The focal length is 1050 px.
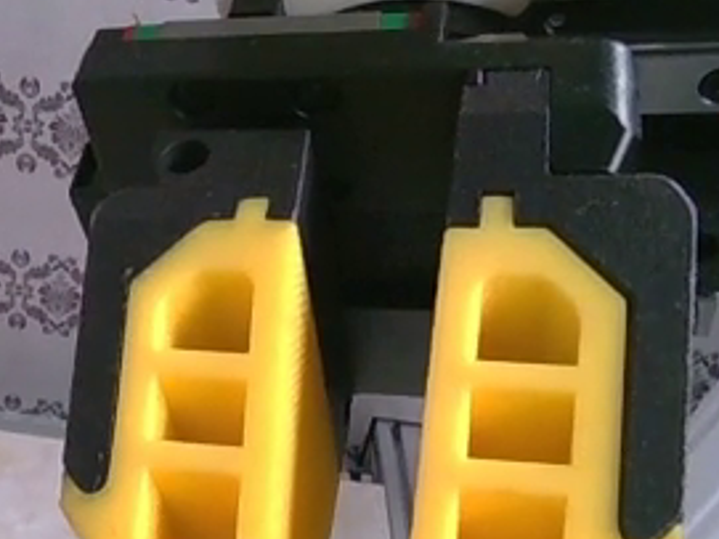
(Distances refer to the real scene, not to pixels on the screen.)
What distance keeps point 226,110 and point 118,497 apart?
5.4cm

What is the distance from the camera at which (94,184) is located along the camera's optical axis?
0.519ft

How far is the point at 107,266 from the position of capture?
0.12m

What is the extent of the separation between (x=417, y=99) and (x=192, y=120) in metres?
0.03

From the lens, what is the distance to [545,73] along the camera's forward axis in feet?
0.42

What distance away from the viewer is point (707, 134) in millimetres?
153

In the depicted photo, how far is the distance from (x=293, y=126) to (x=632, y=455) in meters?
0.06

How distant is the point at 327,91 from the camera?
5.34 inches

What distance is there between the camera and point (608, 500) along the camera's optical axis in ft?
0.36

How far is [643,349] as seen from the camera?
4.47 inches

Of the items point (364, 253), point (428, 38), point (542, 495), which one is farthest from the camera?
point (364, 253)

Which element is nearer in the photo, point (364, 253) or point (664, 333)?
point (664, 333)

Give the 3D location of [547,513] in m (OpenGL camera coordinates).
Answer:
(0.019, -0.025, -0.112)

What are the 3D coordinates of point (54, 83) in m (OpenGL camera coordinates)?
(-0.197, 0.121, -0.660)

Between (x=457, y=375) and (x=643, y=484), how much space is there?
0.069ft

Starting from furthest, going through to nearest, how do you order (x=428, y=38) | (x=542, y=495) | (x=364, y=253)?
(x=364, y=253) > (x=428, y=38) > (x=542, y=495)

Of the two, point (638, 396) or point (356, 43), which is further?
point (356, 43)

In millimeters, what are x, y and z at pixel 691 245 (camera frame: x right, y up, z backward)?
(34, 2, -118)

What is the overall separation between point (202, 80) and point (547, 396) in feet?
0.19

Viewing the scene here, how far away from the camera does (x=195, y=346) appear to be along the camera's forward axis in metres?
0.13

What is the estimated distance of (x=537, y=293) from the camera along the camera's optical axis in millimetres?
120

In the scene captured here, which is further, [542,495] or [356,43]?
[356,43]
